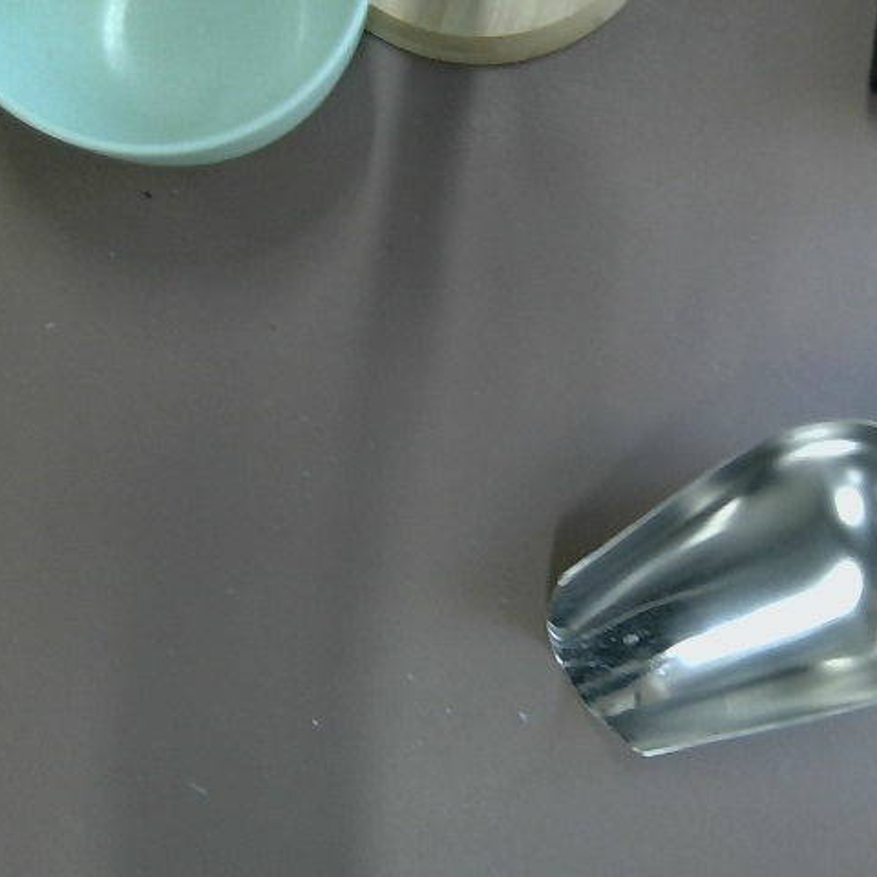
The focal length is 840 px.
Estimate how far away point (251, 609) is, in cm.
30.4
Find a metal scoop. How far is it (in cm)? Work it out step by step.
Position in the image: (806, 583)
Opposite edges: (802, 429), (870, 703)
Size in pixels = sqrt((870 - 802)^2 + (703 - 429)^2) = 282 px
Actual size: about 9.7 cm
Distance = focal length * actual size / size in pixels = 840 * 9.7 / 282 = 28.9 cm
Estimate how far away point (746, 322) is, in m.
0.32
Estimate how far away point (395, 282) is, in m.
0.31
